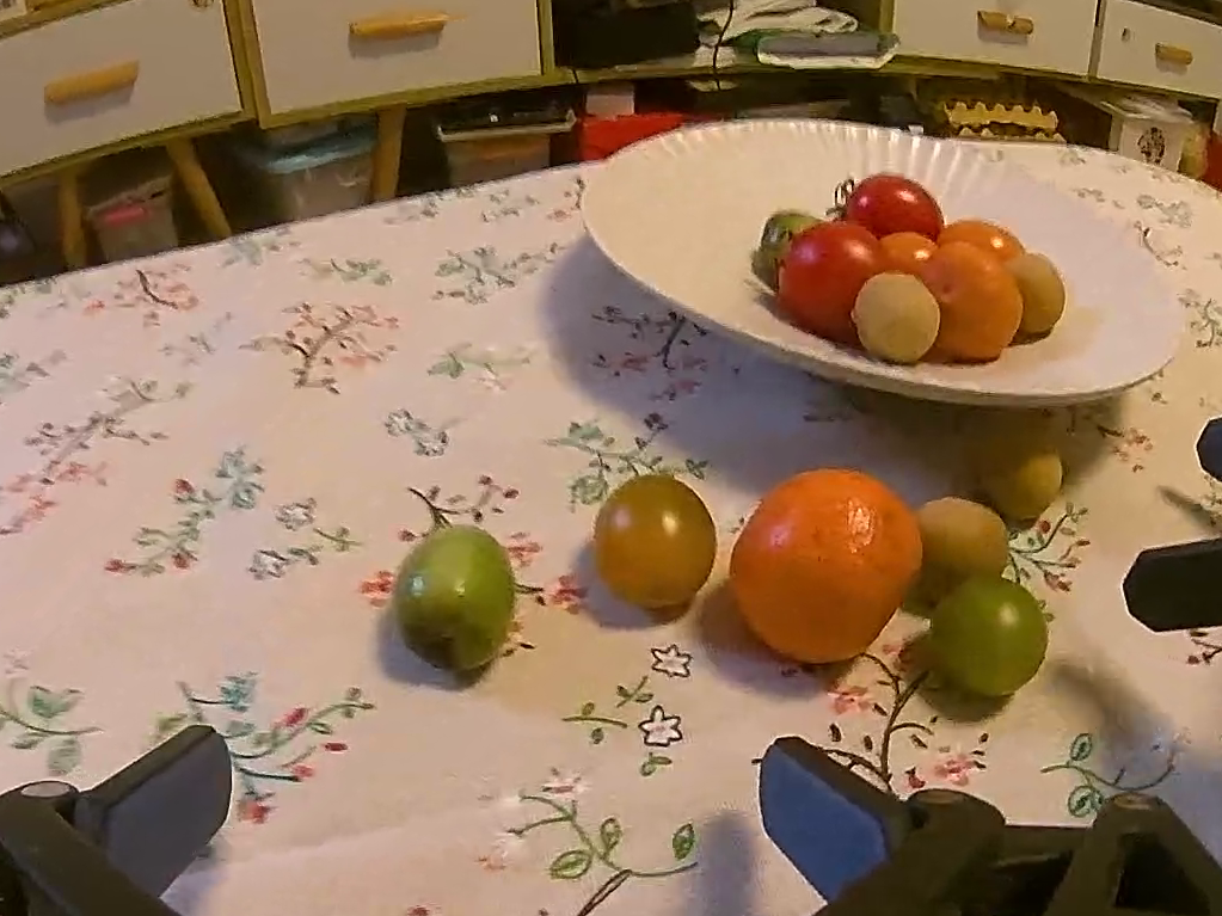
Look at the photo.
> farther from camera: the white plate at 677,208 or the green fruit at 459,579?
the white plate
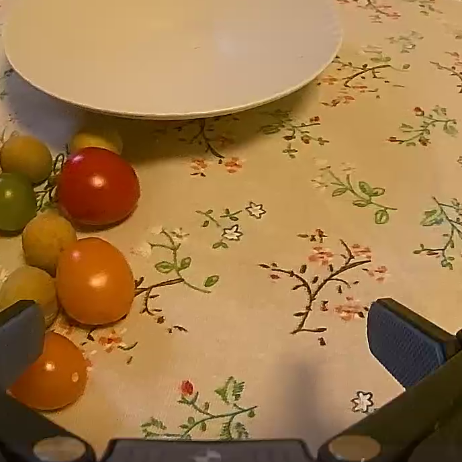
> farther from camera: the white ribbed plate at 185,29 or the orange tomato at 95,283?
the white ribbed plate
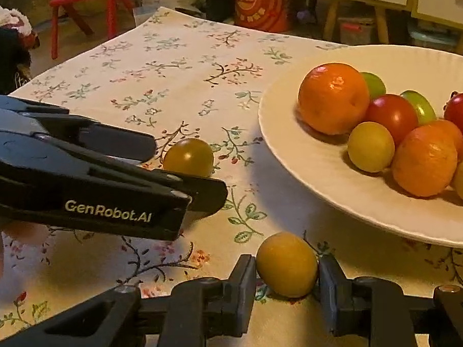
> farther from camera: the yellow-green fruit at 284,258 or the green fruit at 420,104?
the green fruit
